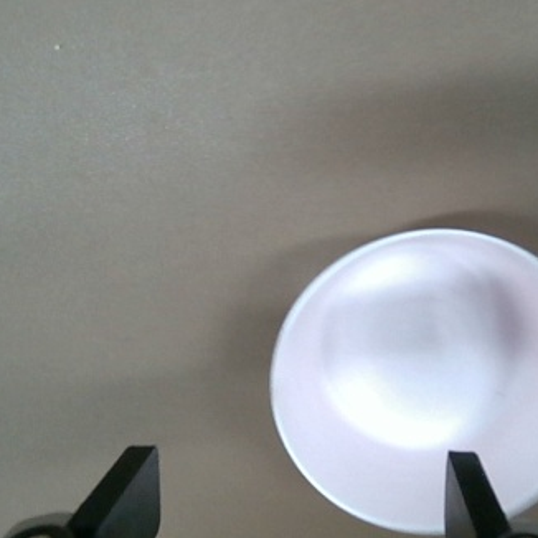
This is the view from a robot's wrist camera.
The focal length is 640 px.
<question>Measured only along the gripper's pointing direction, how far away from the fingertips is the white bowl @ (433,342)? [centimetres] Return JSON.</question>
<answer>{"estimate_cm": 11.0}</answer>
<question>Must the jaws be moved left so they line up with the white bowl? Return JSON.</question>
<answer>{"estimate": false}</answer>
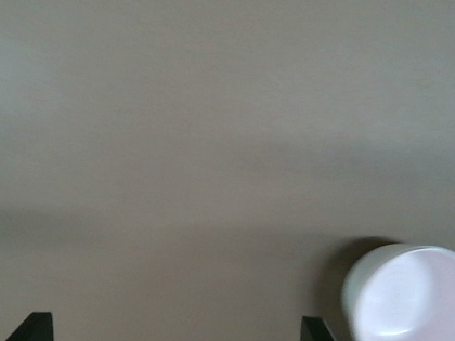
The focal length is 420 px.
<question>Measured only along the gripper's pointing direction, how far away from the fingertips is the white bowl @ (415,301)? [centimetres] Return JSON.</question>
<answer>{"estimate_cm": 22.2}</answer>
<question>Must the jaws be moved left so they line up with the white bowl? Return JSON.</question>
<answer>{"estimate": false}</answer>
